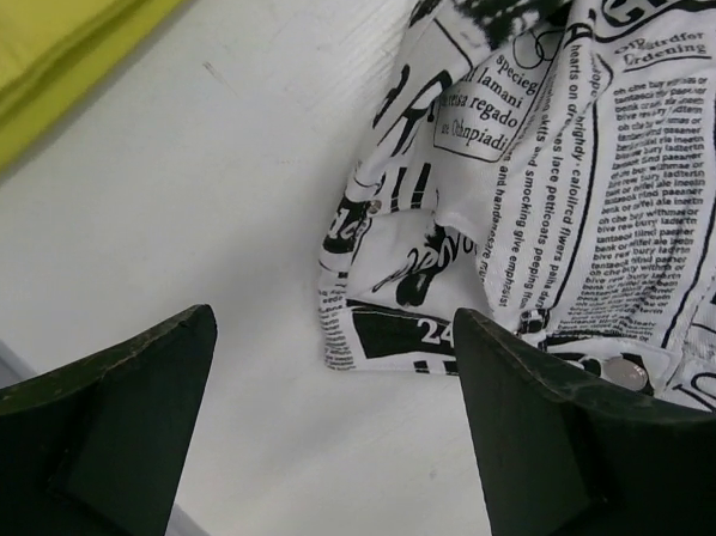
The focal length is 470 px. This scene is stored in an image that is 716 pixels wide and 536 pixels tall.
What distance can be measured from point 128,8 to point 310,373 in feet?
0.732

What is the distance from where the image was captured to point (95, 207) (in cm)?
26.3

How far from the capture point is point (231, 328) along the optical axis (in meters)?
0.279

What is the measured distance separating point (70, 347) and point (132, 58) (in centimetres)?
18.4

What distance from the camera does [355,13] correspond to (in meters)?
0.231

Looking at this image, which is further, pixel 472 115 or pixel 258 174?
pixel 258 174

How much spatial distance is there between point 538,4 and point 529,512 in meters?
0.183

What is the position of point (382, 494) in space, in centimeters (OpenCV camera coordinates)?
(1.8, 15.6, 30.8)

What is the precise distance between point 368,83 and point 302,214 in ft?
0.262

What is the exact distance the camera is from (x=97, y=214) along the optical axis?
26.4 centimetres

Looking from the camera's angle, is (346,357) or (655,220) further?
(346,357)

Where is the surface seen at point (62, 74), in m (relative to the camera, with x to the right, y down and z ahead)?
(-0.152, -0.100, 0.228)

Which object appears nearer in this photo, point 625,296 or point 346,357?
point 625,296

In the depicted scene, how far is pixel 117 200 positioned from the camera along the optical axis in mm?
262

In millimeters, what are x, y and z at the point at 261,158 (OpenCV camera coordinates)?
(-53, -61, 252)

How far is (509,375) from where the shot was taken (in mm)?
91

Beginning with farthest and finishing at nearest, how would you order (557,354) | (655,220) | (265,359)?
(265,359)
(557,354)
(655,220)

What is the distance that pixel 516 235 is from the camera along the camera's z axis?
187 millimetres

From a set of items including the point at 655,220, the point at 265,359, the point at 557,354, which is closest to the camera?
the point at 655,220

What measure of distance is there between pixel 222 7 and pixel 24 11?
97mm

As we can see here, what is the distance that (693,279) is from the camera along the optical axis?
0.592 ft

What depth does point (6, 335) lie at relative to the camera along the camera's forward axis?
287 mm

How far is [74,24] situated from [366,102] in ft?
0.495
